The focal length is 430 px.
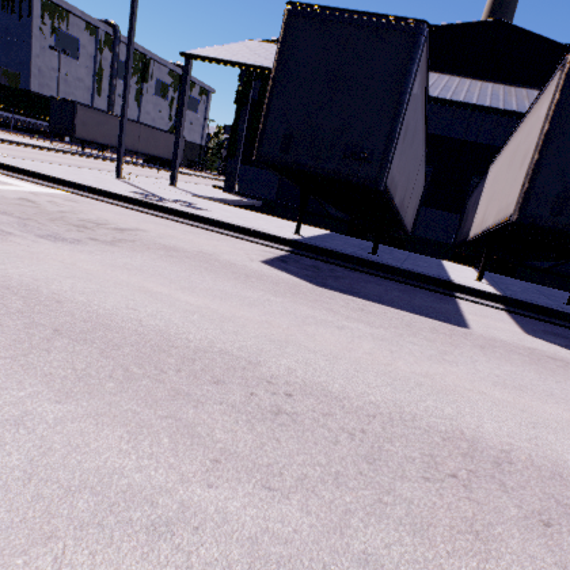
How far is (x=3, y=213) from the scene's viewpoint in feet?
25.3

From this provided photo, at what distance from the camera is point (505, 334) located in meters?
6.95

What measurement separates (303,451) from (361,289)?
222 inches

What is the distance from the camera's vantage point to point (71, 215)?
29.6 feet

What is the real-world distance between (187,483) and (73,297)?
9.58ft

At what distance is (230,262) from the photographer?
782 centimetres

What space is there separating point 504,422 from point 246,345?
2407 millimetres

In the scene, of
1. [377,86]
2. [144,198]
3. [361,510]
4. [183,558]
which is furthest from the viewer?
[144,198]

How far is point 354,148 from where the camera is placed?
26.9ft

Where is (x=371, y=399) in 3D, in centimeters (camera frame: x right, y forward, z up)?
(72, 350, -96)

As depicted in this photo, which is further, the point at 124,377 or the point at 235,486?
the point at 124,377

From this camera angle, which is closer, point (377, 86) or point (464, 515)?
point (464, 515)

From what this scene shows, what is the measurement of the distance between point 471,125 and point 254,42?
39.1 feet

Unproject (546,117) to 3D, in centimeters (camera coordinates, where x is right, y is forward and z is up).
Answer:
(448, 750, 283)

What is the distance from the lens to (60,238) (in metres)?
6.84

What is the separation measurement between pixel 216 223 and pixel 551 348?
26.5 feet

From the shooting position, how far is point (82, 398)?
8.85ft

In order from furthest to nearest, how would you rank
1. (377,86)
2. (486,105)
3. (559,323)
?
(486,105) → (559,323) → (377,86)

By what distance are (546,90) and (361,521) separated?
919 centimetres

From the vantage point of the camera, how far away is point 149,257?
688 centimetres

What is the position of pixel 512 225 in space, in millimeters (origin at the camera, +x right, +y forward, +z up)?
(4619, 8718, 1168)

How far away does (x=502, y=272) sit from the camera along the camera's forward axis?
18585 millimetres

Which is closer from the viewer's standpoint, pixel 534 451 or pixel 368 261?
pixel 534 451
